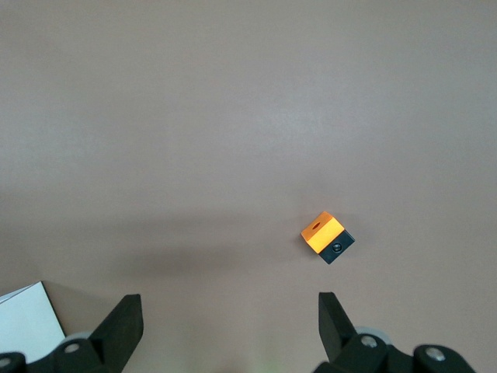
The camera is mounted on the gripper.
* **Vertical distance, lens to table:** 642 millimeters
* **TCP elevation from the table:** 485 millimeters
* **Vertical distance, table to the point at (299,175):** 0 millimeters
